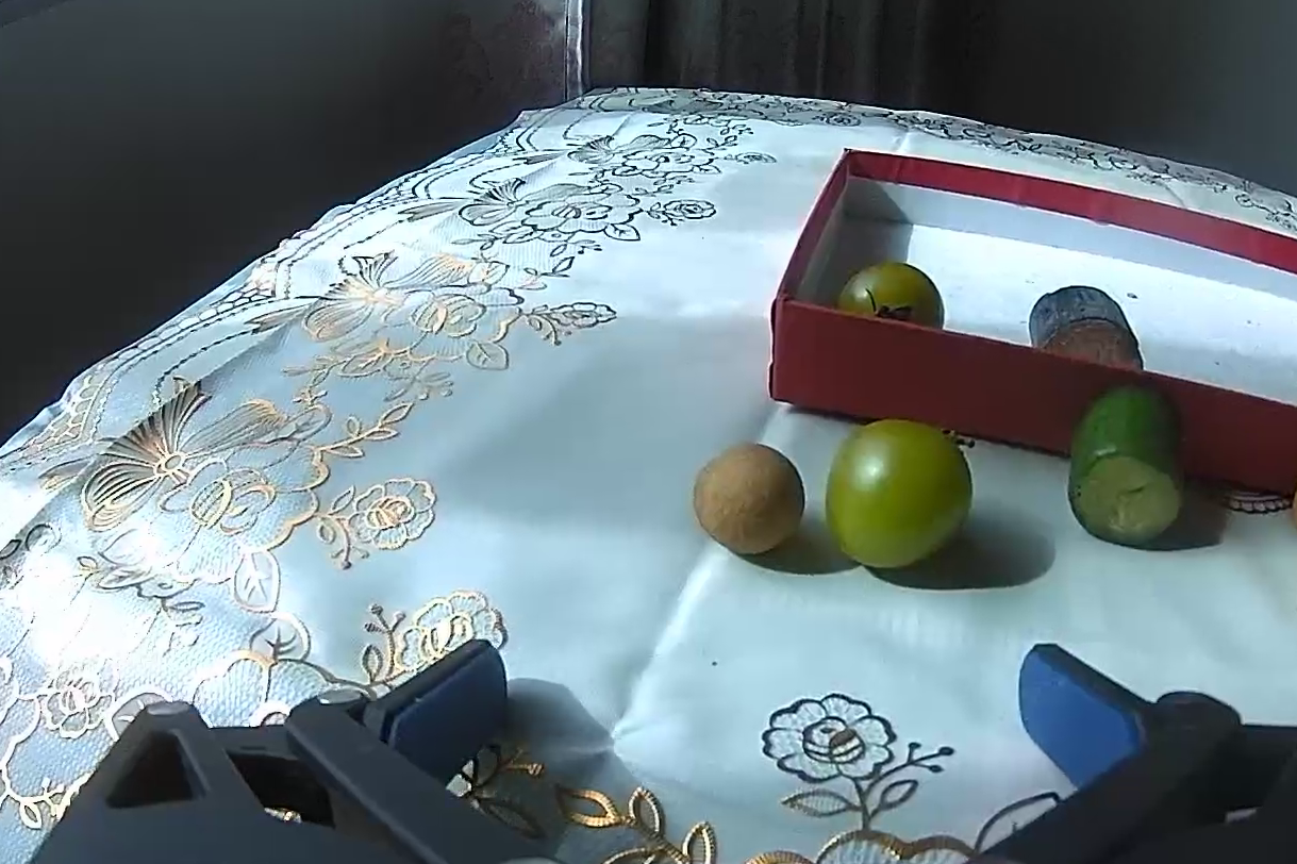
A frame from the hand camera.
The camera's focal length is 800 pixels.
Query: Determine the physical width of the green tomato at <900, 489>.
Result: ~3 centimetres
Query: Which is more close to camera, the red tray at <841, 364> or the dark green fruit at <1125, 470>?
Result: the dark green fruit
